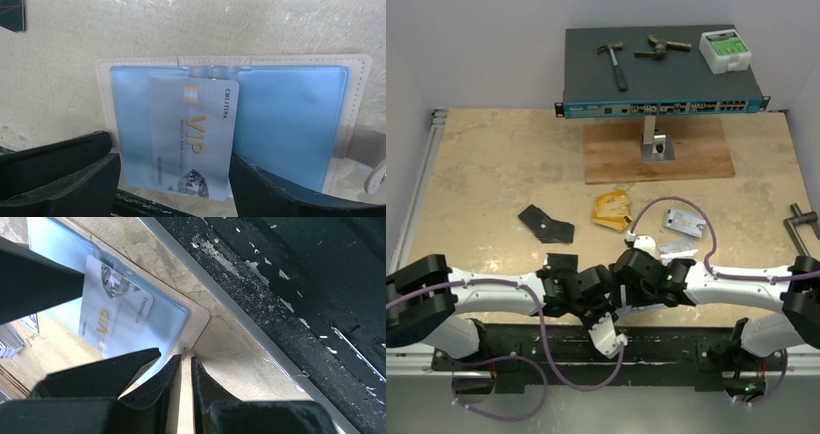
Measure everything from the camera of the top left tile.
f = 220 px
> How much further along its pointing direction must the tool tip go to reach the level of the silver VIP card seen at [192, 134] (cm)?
1.0 centimeters.
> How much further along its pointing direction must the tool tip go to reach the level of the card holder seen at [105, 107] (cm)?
3.8 centimeters.
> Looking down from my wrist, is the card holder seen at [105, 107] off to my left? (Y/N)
Y.
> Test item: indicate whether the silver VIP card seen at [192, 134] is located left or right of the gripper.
Right.
